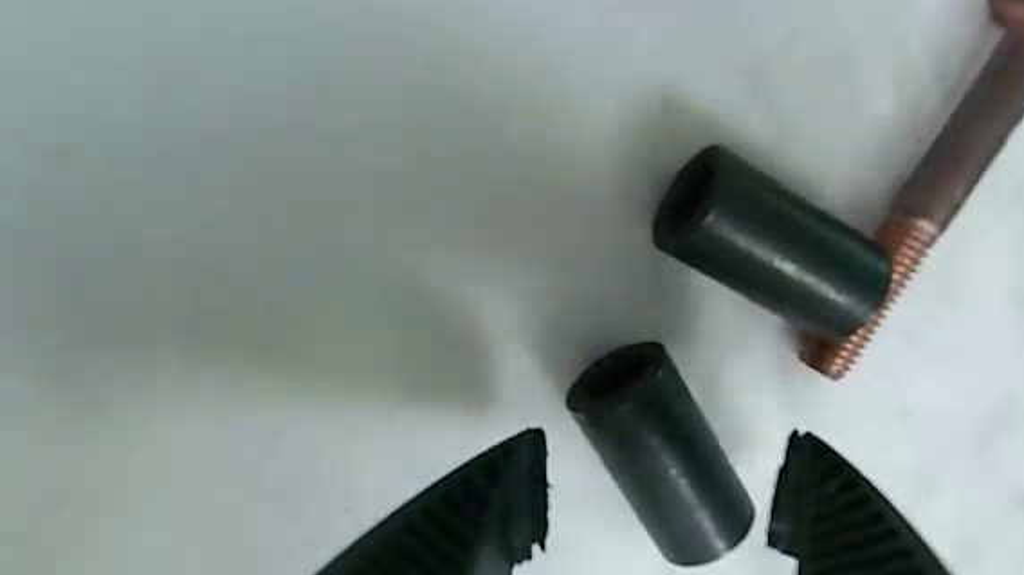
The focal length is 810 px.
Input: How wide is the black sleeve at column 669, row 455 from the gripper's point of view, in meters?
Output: Somewhere near 0.019 m.
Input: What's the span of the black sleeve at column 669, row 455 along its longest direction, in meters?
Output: My estimate is 0.042 m.
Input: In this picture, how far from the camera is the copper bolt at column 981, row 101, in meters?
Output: It's about 0.149 m away.
